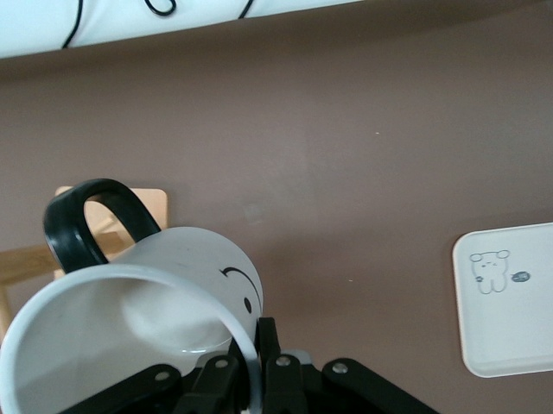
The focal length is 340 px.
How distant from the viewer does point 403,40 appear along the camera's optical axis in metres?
0.49

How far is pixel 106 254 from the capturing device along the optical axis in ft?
1.47

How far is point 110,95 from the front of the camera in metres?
0.49

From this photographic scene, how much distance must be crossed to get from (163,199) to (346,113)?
0.968 feet

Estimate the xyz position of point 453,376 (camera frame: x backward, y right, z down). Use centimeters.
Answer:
(-50.1, 26.3, 25.1)

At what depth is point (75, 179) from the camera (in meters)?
0.49

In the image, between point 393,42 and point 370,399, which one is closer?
point 370,399

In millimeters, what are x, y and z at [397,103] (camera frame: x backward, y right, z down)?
(-490, 173, -157)

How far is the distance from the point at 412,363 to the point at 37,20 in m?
0.76

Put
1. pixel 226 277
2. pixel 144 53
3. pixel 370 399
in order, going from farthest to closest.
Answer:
pixel 144 53, pixel 226 277, pixel 370 399

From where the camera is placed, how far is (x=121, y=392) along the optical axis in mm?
101

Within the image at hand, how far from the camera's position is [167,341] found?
190mm

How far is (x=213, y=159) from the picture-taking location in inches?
19.29

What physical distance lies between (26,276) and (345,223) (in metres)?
0.38

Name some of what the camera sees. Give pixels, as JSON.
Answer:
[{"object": "cup", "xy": [173, 292]}]

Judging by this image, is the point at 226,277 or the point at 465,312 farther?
the point at 465,312

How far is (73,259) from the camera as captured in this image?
0.12 meters

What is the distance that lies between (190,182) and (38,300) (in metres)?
0.38
